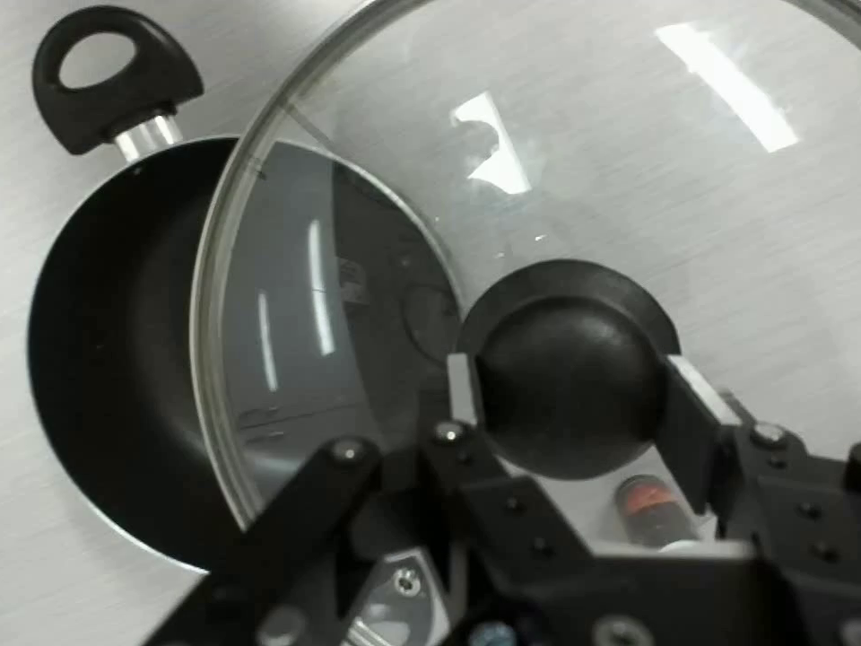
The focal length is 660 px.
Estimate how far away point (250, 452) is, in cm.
23.5
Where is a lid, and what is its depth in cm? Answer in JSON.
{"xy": [750, 200], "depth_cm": 42.5}
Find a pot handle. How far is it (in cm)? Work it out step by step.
Pixel: (92, 113)
Edges: (36, 102), (175, 39)
Size in pixels = √((175 - 36)² + (102 - 39)²) = 153 px
Actual size ≈ 7.7 cm
Depth = focal length × actual size / size in pixels = 660 × 7.7 / 153 = 33.2 cm
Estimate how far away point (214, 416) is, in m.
0.23
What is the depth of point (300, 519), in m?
0.10
